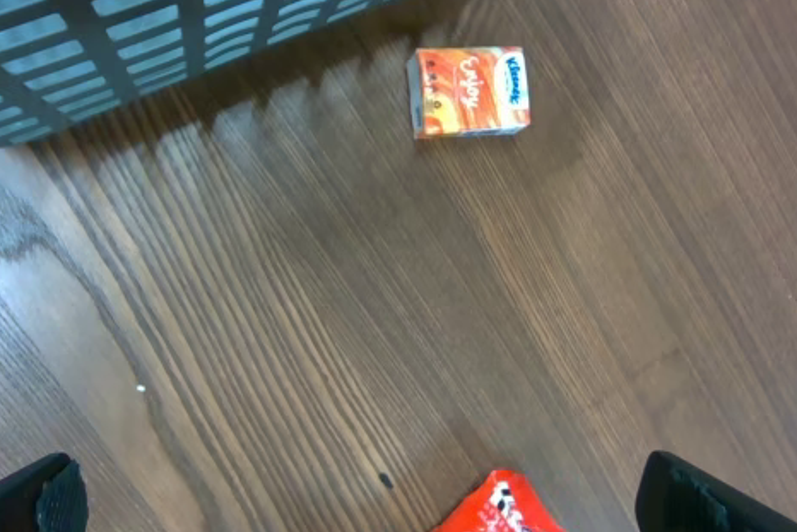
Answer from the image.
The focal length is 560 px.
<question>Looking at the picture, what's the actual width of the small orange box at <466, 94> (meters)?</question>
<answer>about 0.053 m</answer>
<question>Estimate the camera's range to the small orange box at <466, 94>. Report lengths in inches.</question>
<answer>about 13.6 in</answer>
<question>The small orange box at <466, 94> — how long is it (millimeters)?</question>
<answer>about 78 mm</answer>
